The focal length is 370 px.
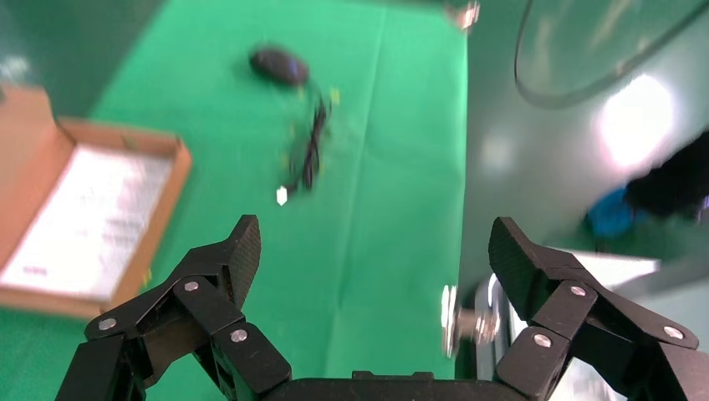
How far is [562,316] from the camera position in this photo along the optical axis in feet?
0.31

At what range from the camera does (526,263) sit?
0.13 metres

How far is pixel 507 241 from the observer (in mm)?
141

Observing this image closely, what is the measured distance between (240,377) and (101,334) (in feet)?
0.13

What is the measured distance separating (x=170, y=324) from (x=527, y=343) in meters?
0.09

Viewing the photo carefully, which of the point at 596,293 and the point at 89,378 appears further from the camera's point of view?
the point at 596,293

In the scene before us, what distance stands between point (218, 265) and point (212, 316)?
0.03m

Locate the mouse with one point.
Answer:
(277, 64)

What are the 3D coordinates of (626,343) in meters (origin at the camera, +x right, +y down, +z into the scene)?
(0.071, 0.037, 0.095)

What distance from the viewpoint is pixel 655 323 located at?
0.310ft

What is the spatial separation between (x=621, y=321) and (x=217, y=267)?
11.9cm

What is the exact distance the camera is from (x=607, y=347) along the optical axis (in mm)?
99

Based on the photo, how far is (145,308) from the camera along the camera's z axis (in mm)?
98

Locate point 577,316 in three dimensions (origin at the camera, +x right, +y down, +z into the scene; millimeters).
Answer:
(58, 29, 94)

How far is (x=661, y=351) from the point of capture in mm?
86

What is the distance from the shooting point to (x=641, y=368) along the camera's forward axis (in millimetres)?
94
